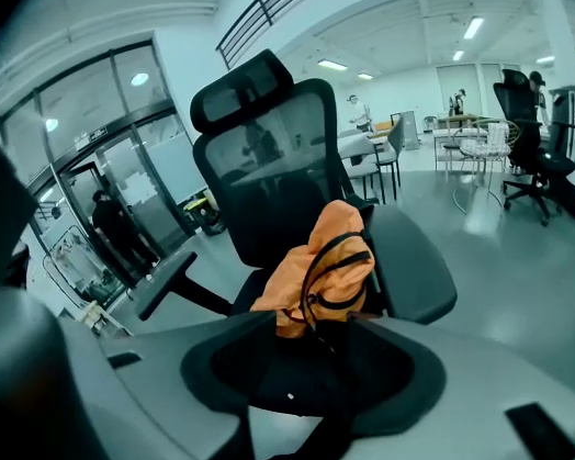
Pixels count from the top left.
Query: From the camera, how far is pixel (425, 290)? I need it in feet.
Result: 0.4 ft
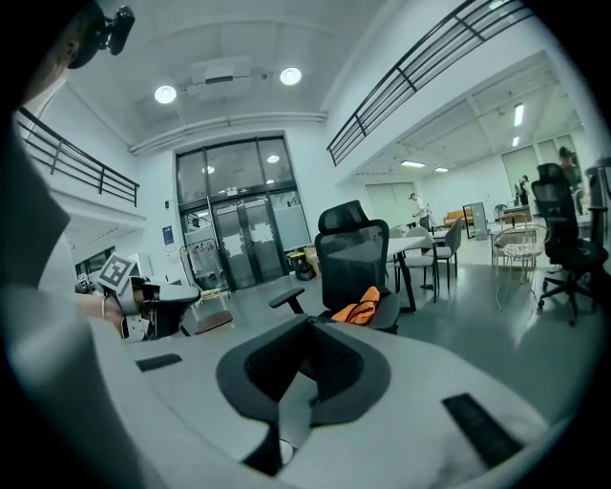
Query: From the camera, how far is pixel (264, 152)? I need it in feet.
Result: 13.4 ft
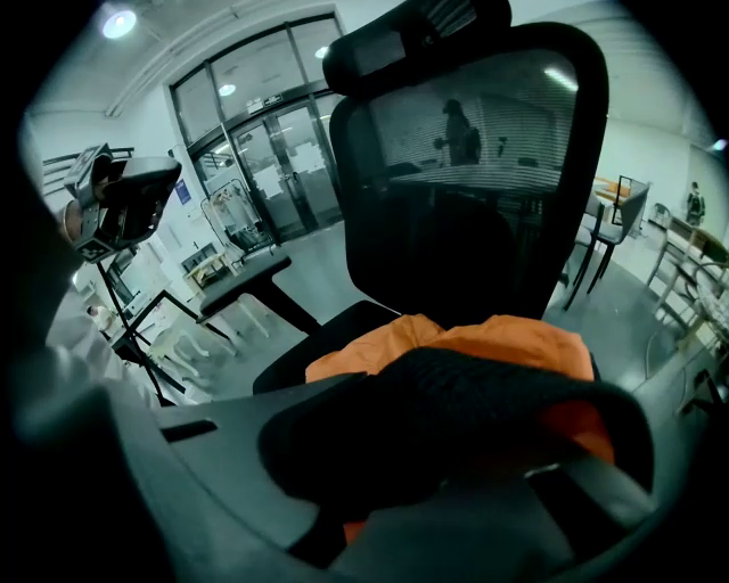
Query: From the camera, how far is pixel (354, 362)? I need it in feet.
Result: 1.0 ft
